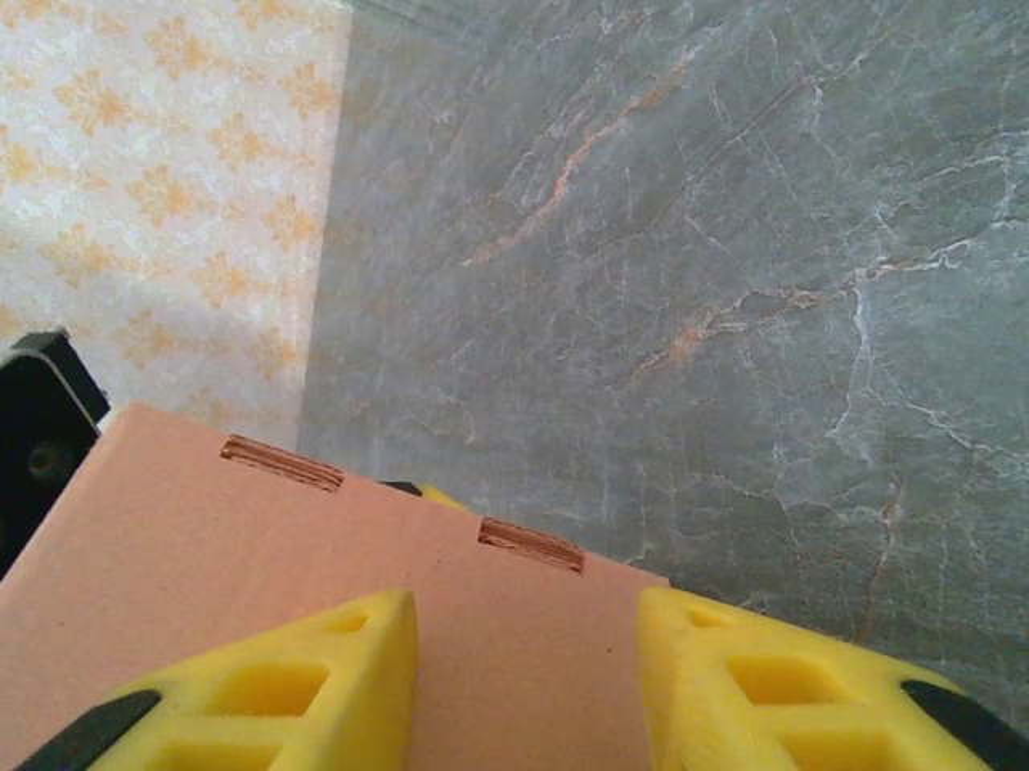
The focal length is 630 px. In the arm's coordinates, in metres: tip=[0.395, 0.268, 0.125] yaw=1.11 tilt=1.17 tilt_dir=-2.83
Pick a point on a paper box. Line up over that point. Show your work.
Paper box: pixel (241, 530)
Where the gripper would land: (906, 589)
Offset right in the picture ≈ -0.024 m
Offset up in the picture ≈ 0.012 m
Picture right, in the arm's axes = (cos(yaw), sin(yaw)) = (cos(1.11), sin(1.11)) = (0.445, 0.896)
Picture up, in the arm's axes = (-sin(yaw), cos(yaw)) = (-0.896, 0.445)
Move = offset right * picture right + offset up * picture up = -0.024 * (0.445, 0.896) + 0.012 * (-0.896, 0.445) = (-0.021, -0.016) m
Goal = tip + move = (0.395, 0.268) + (-0.021, -0.016) = (0.374, 0.252) m
Length of the move = sqrt((-0.021)^2 + (-0.016)^2) = 0.026 m
Lined up before moving (within 0.02 m)? 0.026 >= 0.02, so no
